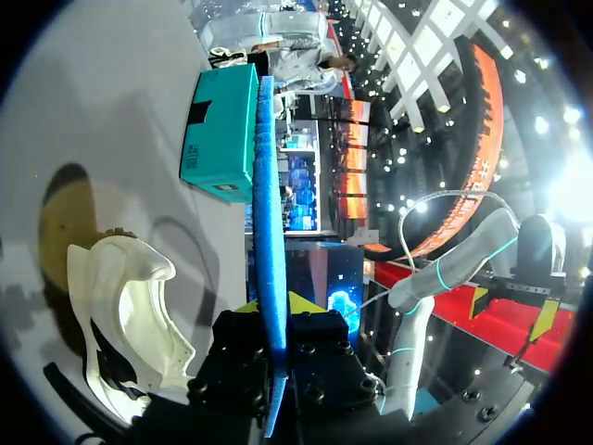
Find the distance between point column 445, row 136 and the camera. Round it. 305 centimeters
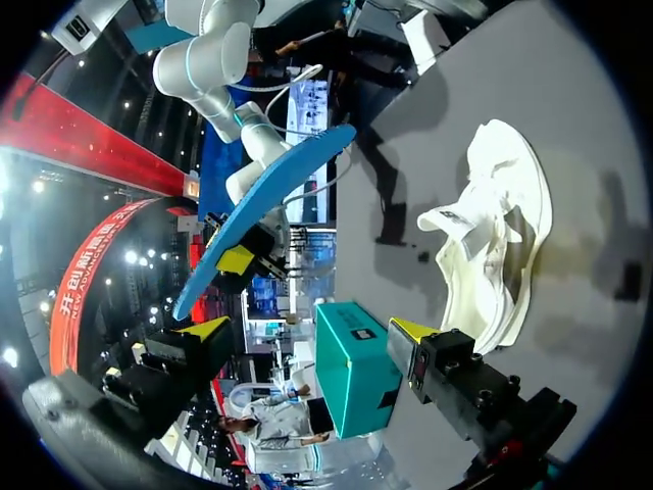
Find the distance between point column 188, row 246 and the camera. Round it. 545 centimeters
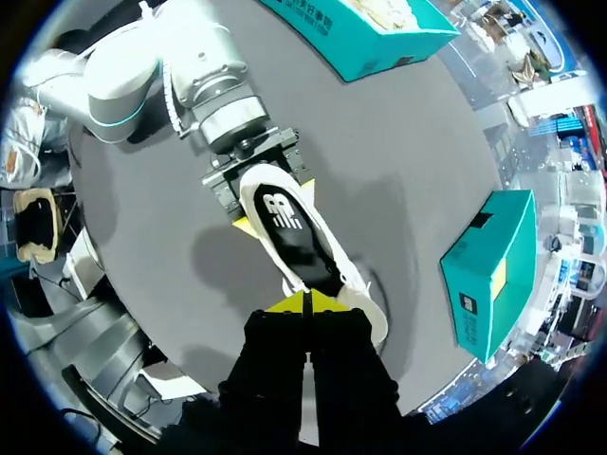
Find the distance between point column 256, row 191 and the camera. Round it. 25 centimeters
